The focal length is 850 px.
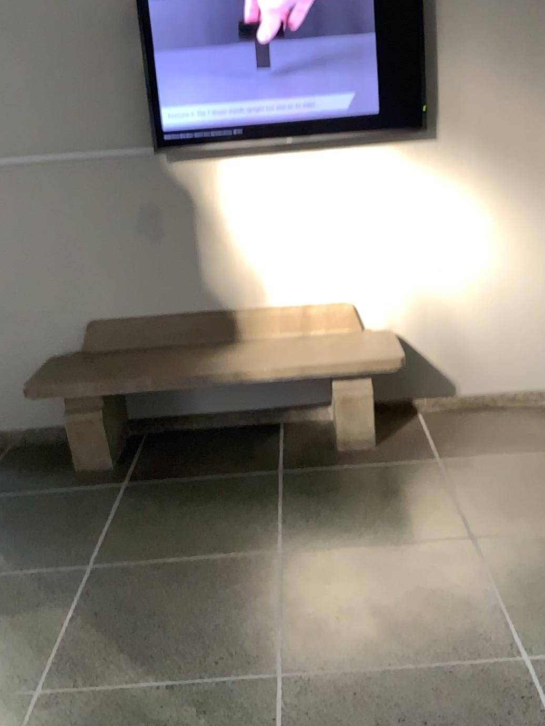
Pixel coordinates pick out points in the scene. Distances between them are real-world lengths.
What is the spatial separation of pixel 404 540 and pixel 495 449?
0.88 m

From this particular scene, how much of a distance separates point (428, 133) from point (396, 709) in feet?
8.51

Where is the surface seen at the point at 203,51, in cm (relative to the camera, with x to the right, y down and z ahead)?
(-31, -139, 374)

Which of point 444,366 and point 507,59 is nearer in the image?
point 507,59

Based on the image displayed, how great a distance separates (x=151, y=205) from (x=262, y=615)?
2.11 m

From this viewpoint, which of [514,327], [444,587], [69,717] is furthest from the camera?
[514,327]

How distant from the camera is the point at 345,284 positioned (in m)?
4.12

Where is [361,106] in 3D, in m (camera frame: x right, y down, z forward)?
(0.40, -1.16, 3.79)

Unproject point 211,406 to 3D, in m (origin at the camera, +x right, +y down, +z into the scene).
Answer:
(-0.29, 0.20, 3.97)

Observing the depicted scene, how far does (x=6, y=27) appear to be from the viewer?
3.80m

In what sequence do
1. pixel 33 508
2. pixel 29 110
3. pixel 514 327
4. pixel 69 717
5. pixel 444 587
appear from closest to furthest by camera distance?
pixel 69 717 → pixel 444 587 → pixel 33 508 → pixel 29 110 → pixel 514 327

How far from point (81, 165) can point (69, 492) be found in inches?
59.9

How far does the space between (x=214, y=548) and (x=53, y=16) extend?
2.46 meters

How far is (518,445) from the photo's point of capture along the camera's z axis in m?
3.75

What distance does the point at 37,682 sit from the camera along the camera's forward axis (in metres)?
2.48

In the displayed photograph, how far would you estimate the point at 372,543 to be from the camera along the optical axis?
3.05 m

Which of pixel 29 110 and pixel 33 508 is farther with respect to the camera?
pixel 29 110

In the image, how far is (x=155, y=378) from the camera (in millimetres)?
3780

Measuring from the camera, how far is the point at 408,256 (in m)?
4.07

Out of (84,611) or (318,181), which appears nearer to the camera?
(84,611)

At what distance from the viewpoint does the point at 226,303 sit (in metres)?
4.16

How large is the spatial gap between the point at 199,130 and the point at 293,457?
5.08ft

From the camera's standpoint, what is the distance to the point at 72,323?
166 inches
